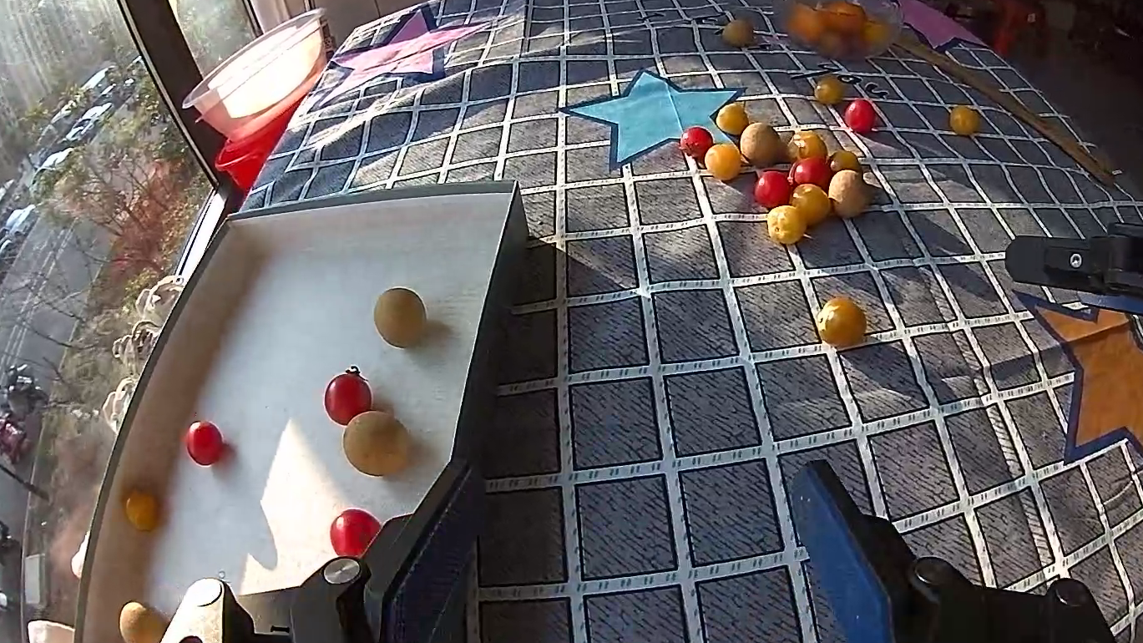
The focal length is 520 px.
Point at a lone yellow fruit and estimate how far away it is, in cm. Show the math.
Location: (841, 320)
Edges: (841, 297), (841, 349)
Apparent span = 349 - 297 = 52 px
Actual span: about 2.2 cm
Distance = focal length * actual span / apparent span = 520 * 2.2 / 52 = 22.0 cm
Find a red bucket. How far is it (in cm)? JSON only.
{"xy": [249, 156], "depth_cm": 85.5}
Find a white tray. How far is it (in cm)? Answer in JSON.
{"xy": [298, 279], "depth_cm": 25.6}
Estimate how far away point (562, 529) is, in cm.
17.9
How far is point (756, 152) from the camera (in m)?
0.283
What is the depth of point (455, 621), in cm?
14.8
